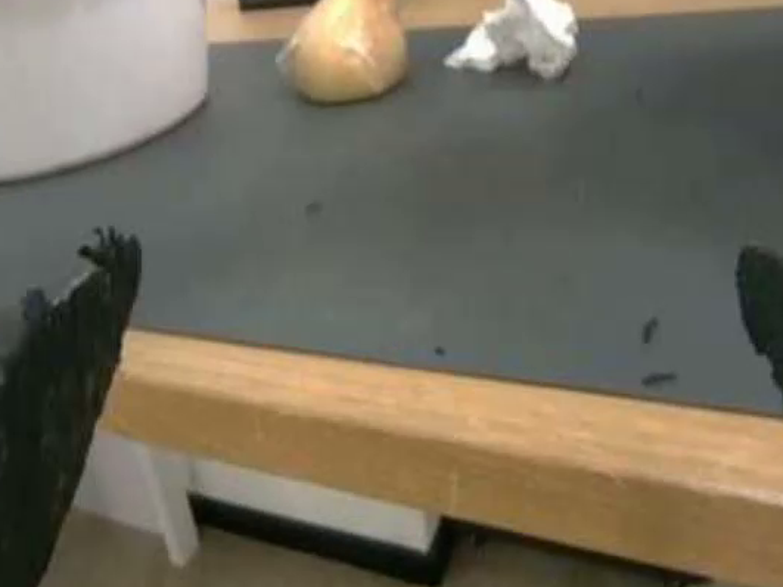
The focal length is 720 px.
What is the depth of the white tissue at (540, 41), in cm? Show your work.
Real span ≈ 6.0 cm
Edge pixels: (485, 12), (571, 58)
Span in pixels = √((571 − 485)² + (58 − 12)²) = 98 px
Distance from the camera = focal length × real span ÷ span in pixels = 720 × 6.0 ÷ 98 = 44.1 cm
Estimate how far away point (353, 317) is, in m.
0.275
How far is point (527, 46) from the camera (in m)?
0.455
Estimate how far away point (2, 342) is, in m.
0.091
